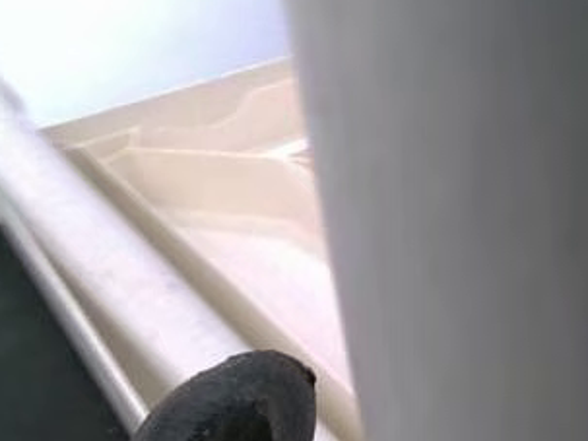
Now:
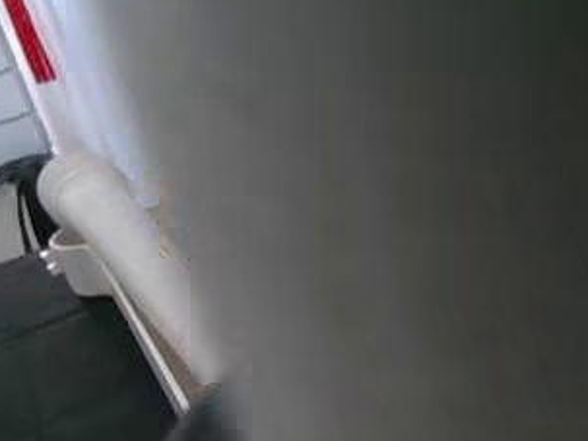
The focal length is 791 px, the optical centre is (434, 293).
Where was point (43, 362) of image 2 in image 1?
out of view
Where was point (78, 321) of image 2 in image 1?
out of view
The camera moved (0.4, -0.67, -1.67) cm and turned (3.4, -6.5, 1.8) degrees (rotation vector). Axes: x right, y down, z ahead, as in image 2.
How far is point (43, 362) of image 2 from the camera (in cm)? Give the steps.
In image 1: out of view, so can't triangulate
Estimated depth ≈ 45.9 cm
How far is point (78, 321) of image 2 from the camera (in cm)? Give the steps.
In image 1: out of view, so can't triangulate
Estimated depth ≈ 49.7 cm
